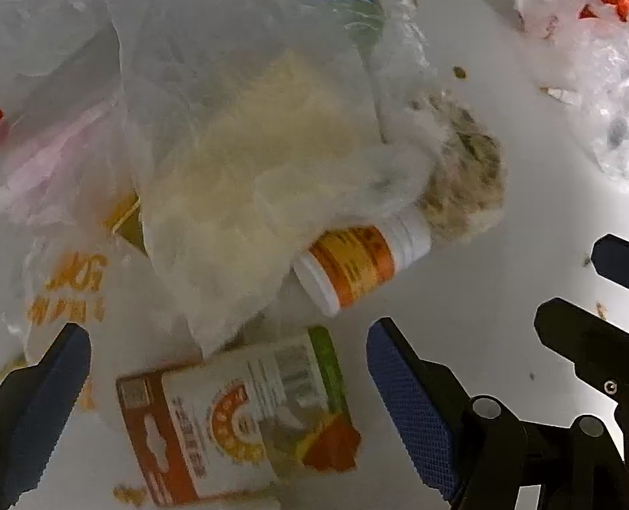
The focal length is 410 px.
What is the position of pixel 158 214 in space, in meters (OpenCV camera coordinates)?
(-0.059, -0.015, 0.148)

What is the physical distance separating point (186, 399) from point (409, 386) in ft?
0.463

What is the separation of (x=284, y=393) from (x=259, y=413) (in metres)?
0.017

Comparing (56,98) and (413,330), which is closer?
(56,98)

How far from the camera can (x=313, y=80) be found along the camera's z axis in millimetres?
163

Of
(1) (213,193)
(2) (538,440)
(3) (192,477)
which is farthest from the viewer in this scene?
(3) (192,477)

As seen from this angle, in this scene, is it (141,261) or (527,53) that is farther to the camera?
(527,53)

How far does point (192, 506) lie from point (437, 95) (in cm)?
28.6

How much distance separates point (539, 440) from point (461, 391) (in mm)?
23

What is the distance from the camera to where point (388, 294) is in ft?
0.807

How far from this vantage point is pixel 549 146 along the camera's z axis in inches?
11.65

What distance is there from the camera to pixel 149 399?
193 mm

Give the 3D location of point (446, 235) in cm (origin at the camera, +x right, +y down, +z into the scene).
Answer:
(7.2, -0.9, 21.6)

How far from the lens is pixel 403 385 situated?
0.098 meters

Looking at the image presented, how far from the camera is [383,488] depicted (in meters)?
0.223

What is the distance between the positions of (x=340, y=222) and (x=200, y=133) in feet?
0.266

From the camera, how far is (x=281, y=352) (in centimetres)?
21.3

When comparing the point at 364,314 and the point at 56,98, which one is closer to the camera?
the point at 56,98

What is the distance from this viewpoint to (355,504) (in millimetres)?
218

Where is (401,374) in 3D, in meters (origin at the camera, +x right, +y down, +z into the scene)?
(0.023, 0.030, 0.099)

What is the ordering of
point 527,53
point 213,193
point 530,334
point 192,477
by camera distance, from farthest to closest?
point 527,53 > point 530,334 > point 192,477 > point 213,193

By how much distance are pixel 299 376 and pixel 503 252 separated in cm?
16.3

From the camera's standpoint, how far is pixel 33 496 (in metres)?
0.182
